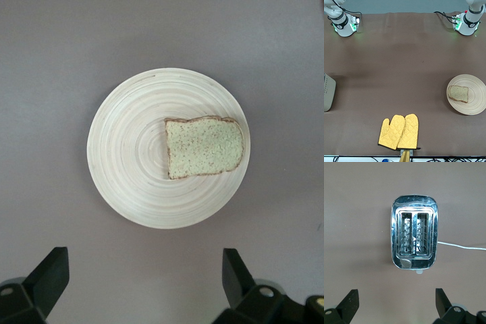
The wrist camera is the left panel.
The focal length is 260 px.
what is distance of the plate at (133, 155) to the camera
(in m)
0.504 m
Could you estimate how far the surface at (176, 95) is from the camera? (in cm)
47.9 cm
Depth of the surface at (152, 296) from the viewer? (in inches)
23.7 in
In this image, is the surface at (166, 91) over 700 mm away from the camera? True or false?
false
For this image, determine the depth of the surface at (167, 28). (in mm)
470 mm
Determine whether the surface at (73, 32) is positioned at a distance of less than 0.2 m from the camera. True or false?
false
